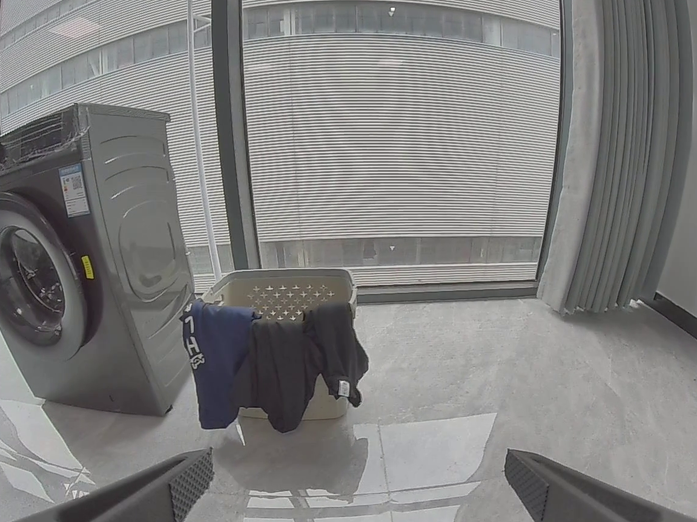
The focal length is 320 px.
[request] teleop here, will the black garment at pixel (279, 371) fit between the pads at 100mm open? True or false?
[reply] false
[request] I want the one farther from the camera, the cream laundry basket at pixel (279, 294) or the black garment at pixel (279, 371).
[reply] the cream laundry basket
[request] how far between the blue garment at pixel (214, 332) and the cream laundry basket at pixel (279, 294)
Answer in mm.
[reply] approximately 291mm
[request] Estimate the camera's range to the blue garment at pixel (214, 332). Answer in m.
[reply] approximately 0.658m
